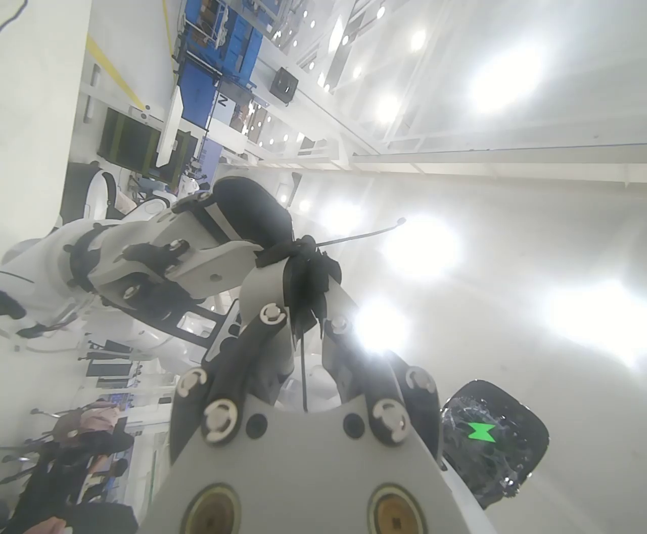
Which is farther out, pixel x=545, y=92 or pixel x=210, y=76? Answer: Pixel x=210, y=76
what's the gap in depth from pixel x=142, y=131 to pixel x=318, y=157
Use m. Roughly is fine. Answer: Roughly 4.2 meters
Straight-line distance, pixel x=210, y=76 to pixel x=142, y=131? Use m. Roughly is fine. Answer: Roughly 4.0 meters
Could you estimate how far pixel x=224, y=20 is from the camera? Use m. Roughly is fine. Answer: Roughly 4.6 meters
I want to know how far pixel x=318, y=157 is from pixel x=545, y=92. Use m. Roughly is fine. Answer: Roughly 4.7 meters
Estimate, in the real 3D scene, the distance from pixel x=371, y=129 to pixel x=224, y=20. Use m. Roughly is fine. Answer: Roughly 3.9 meters
Distance of pixel x=367, y=295 from the lens? Use m. Roughly is fine. Answer: Roughly 5.6 meters
What's the camera's distance to pixel x=371, y=129? Use m. Roughly is fine. Answer: Roughly 6.0 meters
